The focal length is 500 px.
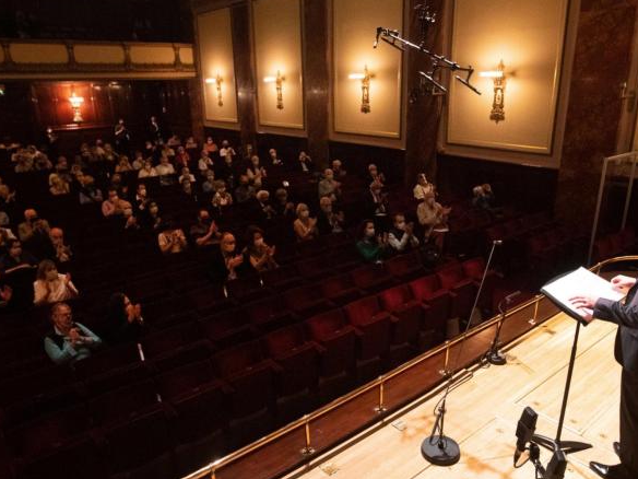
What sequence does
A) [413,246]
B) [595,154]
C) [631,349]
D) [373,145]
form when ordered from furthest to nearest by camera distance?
1. [373,145]
2. [595,154]
3. [413,246]
4. [631,349]

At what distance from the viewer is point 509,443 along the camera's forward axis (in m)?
3.25

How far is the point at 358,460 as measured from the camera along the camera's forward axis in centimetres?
320

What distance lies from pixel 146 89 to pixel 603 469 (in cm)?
2067

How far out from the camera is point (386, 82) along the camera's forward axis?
1217 cm

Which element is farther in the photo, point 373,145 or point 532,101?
point 373,145

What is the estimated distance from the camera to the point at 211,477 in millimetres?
2894

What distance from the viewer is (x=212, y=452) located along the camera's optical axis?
389 cm

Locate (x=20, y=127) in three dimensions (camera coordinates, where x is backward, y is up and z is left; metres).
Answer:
(-17.64, 3.75, 10.09)

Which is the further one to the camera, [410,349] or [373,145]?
[373,145]

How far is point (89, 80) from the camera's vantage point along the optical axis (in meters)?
16.9

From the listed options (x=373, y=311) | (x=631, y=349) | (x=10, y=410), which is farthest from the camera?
(x=373, y=311)

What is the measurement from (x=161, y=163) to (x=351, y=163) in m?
4.83

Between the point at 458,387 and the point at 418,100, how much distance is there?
339 inches

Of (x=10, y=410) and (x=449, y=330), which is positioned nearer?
(x=10, y=410)

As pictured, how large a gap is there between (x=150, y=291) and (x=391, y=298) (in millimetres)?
2757

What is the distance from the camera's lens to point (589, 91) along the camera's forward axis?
28.1 feet

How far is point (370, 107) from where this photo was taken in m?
12.6

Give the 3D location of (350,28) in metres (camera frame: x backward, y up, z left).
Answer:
(-12.79, 5.22, -0.80)

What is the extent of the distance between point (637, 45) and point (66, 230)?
30.9 feet

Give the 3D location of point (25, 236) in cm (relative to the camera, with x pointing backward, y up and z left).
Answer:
(-696, 2, 396)

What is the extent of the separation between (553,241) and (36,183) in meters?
10.5

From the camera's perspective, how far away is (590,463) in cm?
295
